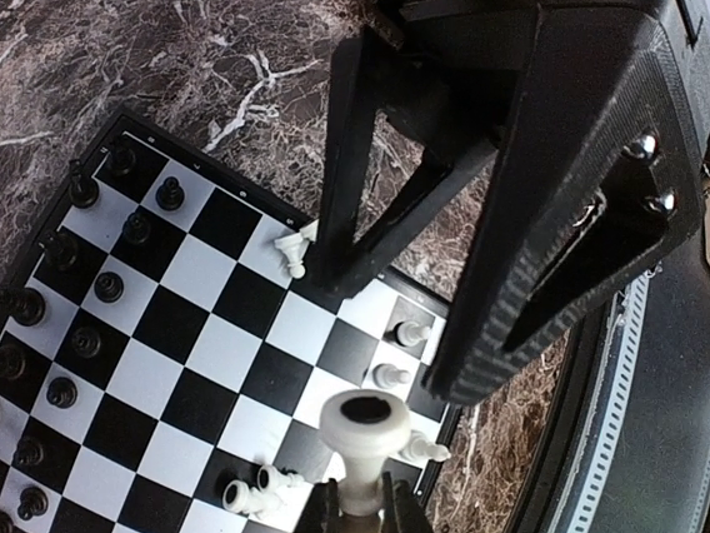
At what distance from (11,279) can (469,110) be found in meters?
0.227

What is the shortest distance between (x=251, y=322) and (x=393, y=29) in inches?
6.37

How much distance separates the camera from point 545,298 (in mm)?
91

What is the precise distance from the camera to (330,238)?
0.429ft

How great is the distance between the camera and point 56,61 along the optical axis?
0.213 metres

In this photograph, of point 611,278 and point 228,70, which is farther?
point 228,70

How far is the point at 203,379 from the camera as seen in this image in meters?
0.207

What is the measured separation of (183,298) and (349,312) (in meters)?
0.095

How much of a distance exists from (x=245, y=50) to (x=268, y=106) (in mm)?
50

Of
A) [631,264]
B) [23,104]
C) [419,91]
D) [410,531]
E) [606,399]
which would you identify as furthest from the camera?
[606,399]

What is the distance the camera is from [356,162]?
127 millimetres

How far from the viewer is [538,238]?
6.9 centimetres

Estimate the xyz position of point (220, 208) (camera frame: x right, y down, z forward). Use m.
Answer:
(-0.075, -0.032, 0.230)

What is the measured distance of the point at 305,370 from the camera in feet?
0.762

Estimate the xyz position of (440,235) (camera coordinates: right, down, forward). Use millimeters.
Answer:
(63, -23, 312)

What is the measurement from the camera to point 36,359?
0.561 feet

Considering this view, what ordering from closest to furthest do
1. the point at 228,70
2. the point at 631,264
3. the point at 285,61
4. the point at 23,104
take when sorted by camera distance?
the point at 631,264 < the point at 23,104 < the point at 228,70 < the point at 285,61

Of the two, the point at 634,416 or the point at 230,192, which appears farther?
the point at 634,416

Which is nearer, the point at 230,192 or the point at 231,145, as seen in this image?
the point at 230,192

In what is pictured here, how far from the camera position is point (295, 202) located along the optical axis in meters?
0.268

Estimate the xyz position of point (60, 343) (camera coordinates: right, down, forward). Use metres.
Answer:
(-0.148, 0.038, 0.179)

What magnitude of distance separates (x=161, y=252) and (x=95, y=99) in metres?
0.116

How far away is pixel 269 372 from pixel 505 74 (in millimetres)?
183
